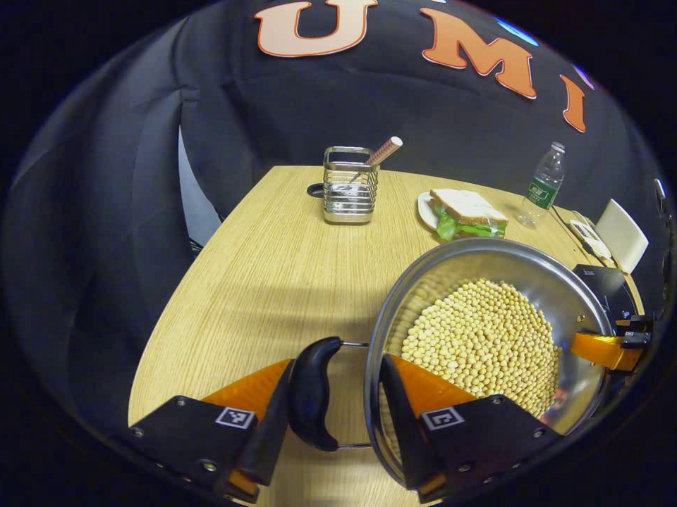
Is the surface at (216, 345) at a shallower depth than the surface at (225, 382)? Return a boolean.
False

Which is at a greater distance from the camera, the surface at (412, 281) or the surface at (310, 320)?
surface at (310, 320)

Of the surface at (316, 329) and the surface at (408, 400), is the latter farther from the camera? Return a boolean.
False

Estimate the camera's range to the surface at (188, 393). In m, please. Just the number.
0.113

